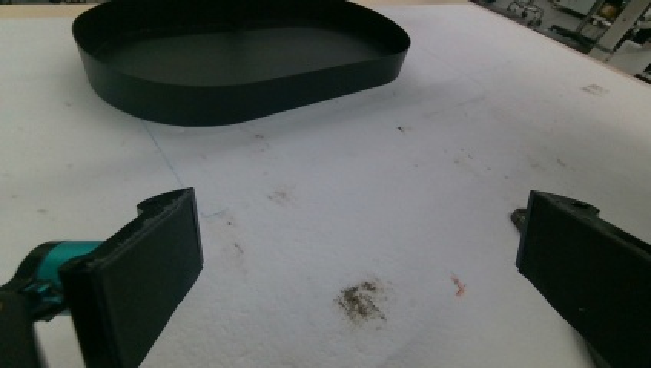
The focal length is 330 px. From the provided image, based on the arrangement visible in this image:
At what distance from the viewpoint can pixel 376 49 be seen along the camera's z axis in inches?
14.88

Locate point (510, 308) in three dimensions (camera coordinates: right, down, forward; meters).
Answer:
(0.096, 0.065, 0.171)

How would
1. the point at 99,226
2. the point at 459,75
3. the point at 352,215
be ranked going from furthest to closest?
the point at 459,75, the point at 352,215, the point at 99,226

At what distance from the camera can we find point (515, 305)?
0.567ft

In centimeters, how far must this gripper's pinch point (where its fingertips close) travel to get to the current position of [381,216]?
8.9

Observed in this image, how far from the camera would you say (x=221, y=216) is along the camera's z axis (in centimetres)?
17.5

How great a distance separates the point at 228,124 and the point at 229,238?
96 millimetres

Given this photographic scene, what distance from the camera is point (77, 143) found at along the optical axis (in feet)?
0.629

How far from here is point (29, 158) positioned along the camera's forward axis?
0.177 meters

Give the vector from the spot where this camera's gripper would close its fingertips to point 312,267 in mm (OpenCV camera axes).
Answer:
(-16, 34, 52)

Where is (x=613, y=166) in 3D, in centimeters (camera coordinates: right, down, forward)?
(26.4, -1.6, 30.3)

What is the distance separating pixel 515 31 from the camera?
1.921 feet

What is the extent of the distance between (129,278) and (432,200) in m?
0.191

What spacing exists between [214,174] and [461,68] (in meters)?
0.333

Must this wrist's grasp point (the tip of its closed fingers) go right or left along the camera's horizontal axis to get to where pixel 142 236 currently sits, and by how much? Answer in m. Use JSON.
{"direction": "left", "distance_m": 0.045}

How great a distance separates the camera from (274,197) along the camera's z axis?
0.193m

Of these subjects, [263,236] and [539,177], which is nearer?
[263,236]

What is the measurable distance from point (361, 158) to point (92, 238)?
162 mm

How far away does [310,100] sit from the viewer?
0.268 metres

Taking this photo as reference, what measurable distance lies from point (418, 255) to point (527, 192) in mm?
122

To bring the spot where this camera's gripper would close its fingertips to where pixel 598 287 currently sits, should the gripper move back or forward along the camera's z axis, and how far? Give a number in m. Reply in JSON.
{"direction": "back", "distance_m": 0.046}

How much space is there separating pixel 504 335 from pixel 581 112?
0.337m

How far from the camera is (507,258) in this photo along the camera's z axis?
0.643 feet

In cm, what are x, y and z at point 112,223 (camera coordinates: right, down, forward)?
(-10.3, 1.9, 16.0)

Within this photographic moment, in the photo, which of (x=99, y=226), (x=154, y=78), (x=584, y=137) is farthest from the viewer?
(x=584, y=137)

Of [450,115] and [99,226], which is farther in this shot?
[450,115]
